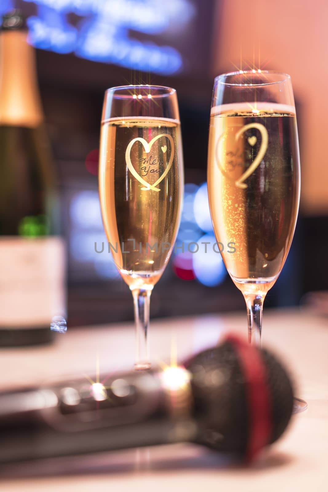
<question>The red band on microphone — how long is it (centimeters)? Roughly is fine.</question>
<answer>Approx. 5 centimetres.</answer>
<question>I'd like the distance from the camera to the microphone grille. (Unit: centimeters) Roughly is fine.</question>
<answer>Approx. 37 centimetres.</answer>
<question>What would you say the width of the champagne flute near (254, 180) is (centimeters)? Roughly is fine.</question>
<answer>Approx. 6 centimetres.</answer>
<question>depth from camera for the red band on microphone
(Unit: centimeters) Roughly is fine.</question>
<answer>Approx. 37 centimetres.</answer>
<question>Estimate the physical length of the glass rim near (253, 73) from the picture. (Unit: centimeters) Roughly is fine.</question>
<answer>Approx. 5 centimetres.</answer>
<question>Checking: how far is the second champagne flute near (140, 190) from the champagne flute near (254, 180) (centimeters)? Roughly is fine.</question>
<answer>Approx. 8 centimetres.</answer>
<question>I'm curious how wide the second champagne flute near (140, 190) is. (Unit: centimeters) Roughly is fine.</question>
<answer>Approx. 5 centimetres.</answer>
